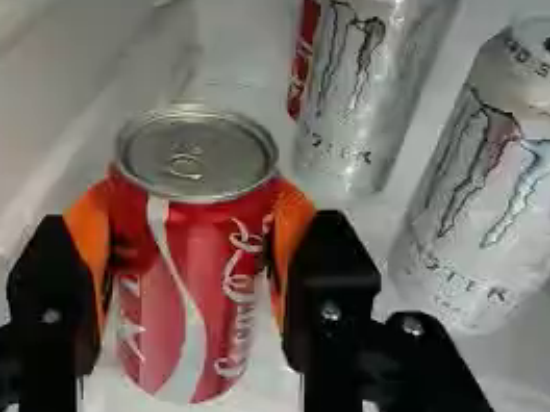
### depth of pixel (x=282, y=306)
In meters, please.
0.159

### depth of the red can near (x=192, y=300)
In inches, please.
6.5

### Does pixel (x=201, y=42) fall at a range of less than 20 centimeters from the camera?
No.

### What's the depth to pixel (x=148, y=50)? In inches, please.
11.6

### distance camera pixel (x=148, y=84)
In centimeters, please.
31.1

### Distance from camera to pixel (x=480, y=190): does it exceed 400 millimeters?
No.

